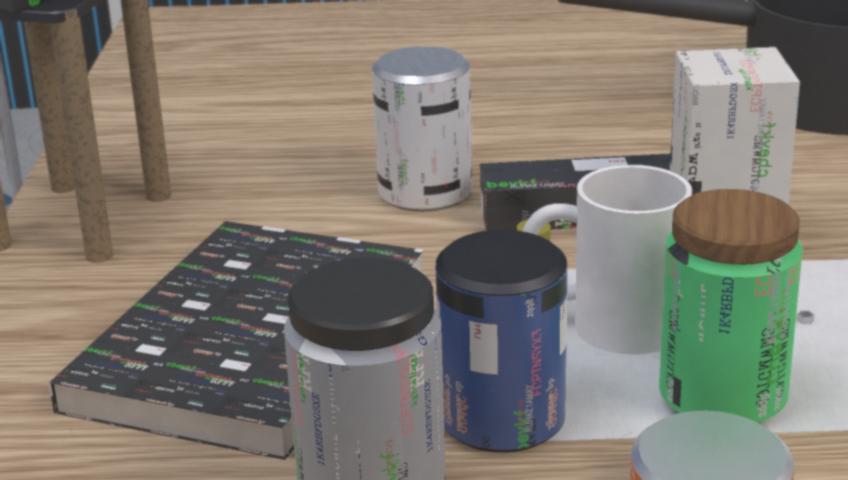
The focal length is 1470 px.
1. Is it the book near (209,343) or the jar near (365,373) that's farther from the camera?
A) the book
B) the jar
A
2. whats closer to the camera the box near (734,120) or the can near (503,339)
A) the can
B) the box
A
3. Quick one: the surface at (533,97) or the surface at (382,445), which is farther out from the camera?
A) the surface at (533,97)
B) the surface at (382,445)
A
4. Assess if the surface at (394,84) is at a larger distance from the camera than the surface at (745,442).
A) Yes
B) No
A
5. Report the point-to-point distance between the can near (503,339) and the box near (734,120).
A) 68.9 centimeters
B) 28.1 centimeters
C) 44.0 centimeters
B
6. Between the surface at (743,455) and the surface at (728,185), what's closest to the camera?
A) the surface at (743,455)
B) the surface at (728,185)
A
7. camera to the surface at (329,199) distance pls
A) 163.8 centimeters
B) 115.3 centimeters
B
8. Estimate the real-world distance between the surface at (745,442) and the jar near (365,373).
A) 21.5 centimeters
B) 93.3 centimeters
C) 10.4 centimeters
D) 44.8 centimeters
A
